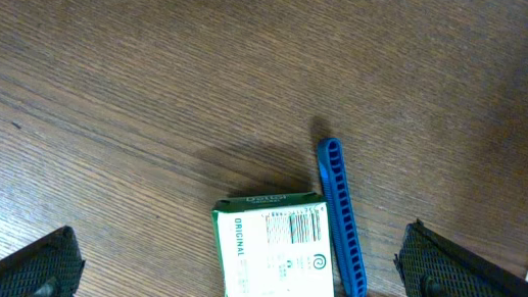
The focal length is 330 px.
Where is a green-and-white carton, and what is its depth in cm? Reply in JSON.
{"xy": [273, 237], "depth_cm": 15.4}
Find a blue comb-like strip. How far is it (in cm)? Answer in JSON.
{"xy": [329, 147], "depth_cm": 17.5}
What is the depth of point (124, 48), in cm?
18.1
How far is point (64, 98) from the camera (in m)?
0.181
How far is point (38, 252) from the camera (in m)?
0.077
